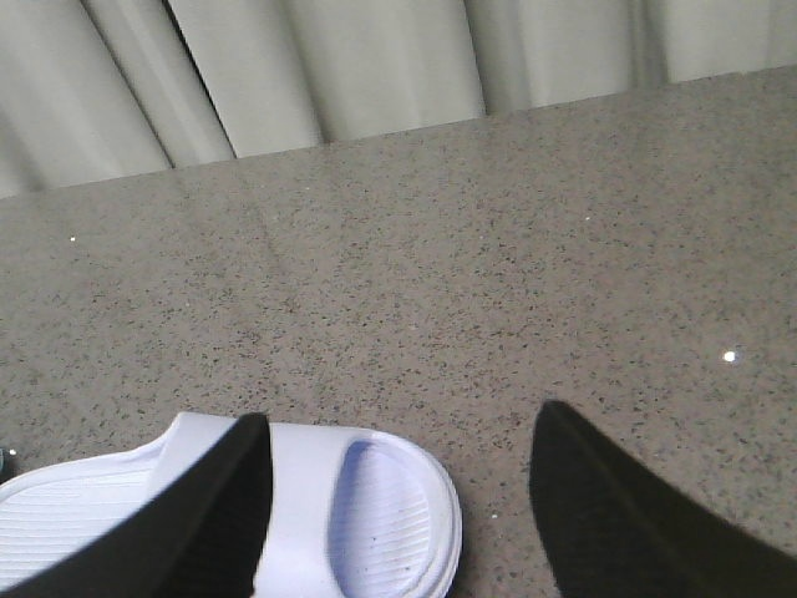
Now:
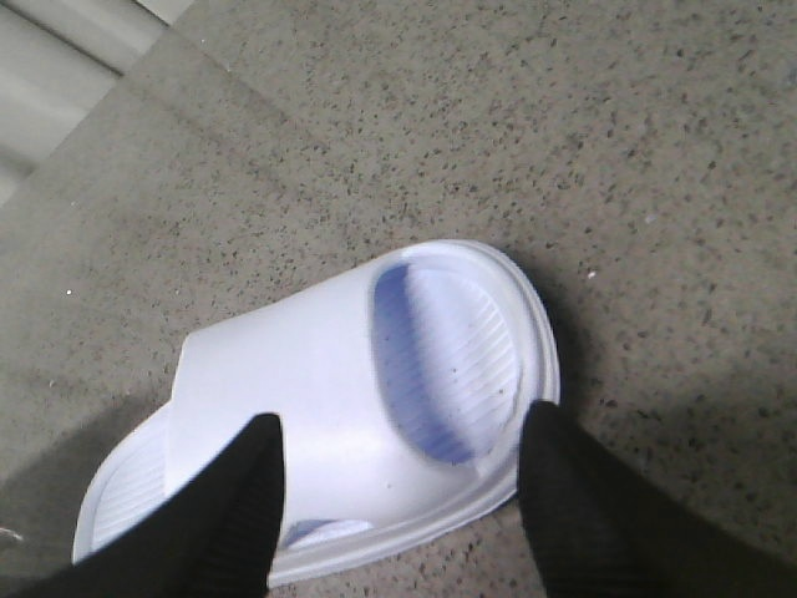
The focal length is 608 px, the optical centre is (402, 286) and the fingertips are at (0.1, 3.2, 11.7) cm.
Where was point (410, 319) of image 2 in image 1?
[353, 485]
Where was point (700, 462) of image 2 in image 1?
out of view
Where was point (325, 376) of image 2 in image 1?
[288, 496]
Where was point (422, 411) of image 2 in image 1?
[341, 558]
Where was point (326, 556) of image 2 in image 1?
out of view
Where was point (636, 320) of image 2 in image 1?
[512, 563]
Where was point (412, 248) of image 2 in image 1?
[381, 434]
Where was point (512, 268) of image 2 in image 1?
[450, 484]
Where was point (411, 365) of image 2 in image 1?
[342, 520]
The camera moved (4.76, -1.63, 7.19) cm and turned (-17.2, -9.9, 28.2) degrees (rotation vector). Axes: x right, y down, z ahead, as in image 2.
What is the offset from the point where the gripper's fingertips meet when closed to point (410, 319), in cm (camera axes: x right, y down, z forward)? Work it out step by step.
Match in image 1: (353, 485)
Lens distortion: small
With the camera's turn undone = (353, 485) rotated by (17.2, 9.9, -28.2) degrees = (508, 278)
Disparity in x = 508 - 410 = 98 px
Pixels from centre = 508 - 402 = 106 px
Depth = (focal length * move right - pixels from centre * move ahead) / disparity = (608 * 4.76 - 106 * 7.19) / 98 = (2894.08 - 762.14) / 98 = 2131.94 / 98 = 21.8 cm
Right of the camera = (x - centre x) * depth / focal length = (410 - 402) * 21.8 / 608 = 0.3 cm
Down from the camera = (y - centre y) * depth / focal length = (319 - 286) * 21.8 / 608 = 1.2 cm
From the fingertips = (right, down, depth) - fingertips = (0.3, 1.2, 21.8) - (0.1, 3.2, 11.7) = (0.2, -2.0, 10.1) cm
Between the fingers? no
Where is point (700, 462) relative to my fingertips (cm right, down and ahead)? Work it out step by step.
Match in image 1: out of view, so can't triangulate
Depth by eye: about 15.6 cm
Right of the camera = (x - centre x) * depth / focal length = (700 - 402) * 15.6 / 608 = 7.6 cm
Down from the camera = (y - centre y) * depth / focal length = (462 - 286) * 15.6 / 608 = 4.5 cm
From the fingertips = (right, down, depth) - fingertips = (7.6, 4.5, 15.6) - (0.1, 3.2, 11.7) = (7.5, 1.3, 3.9) cm
Between the fingers? no
